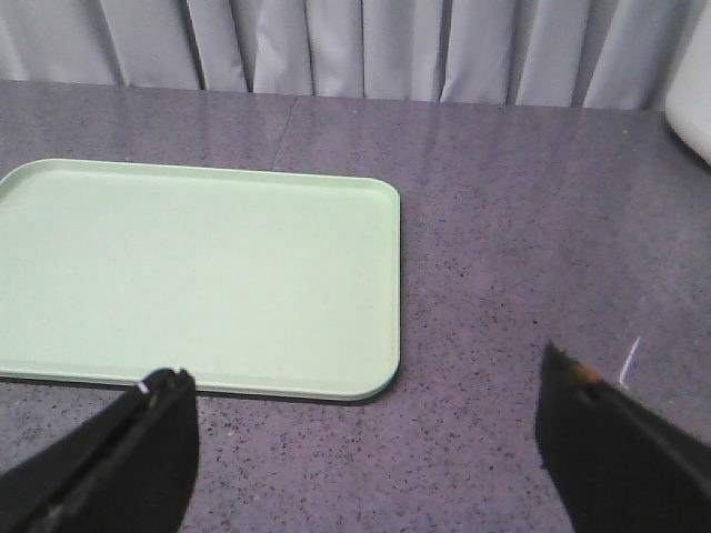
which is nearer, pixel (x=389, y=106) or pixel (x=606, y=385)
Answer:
pixel (x=606, y=385)
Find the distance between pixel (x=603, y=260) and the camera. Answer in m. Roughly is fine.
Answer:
roughly 0.47 m
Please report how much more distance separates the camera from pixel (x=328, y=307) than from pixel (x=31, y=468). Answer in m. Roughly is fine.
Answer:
roughly 0.33 m
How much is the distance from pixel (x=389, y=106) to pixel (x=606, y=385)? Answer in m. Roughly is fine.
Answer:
roughly 0.66 m
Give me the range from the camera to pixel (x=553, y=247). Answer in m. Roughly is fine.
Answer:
roughly 0.48 m
